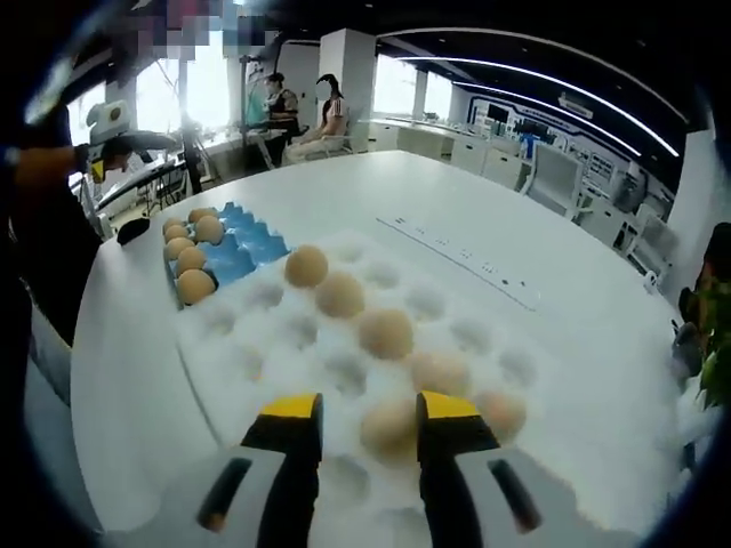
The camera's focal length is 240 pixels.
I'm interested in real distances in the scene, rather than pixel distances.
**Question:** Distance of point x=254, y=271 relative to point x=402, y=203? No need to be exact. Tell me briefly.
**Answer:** Measured in 3D, the distance from point x=402, y=203 to point x=254, y=271 is 33cm.

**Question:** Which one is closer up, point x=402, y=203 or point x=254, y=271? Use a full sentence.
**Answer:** Of point x=402, y=203 and point x=254, y=271, the camera is closer to point x=254, y=271.

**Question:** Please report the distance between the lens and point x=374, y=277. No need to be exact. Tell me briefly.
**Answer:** Looking through the camera, point x=374, y=277 is about 23cm away.

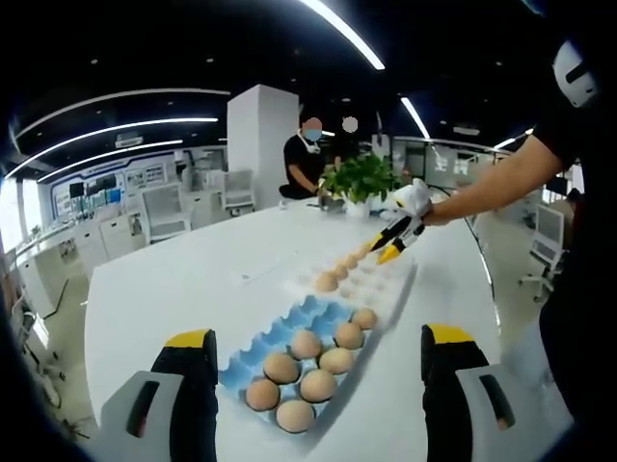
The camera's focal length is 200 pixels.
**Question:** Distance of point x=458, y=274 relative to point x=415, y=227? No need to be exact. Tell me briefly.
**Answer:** Measured in 3D, the distance from point x=415, y=227 to point x=458, y=274 is 22cm.

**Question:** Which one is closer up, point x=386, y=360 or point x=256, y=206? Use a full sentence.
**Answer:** Of point x=386, y=360 and point x=256, y=206, the camera is closer to point x=386, y=360.

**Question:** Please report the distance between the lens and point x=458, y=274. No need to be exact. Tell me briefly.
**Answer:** Looking through the camera, point x=458, y=274 is about 46cm away.

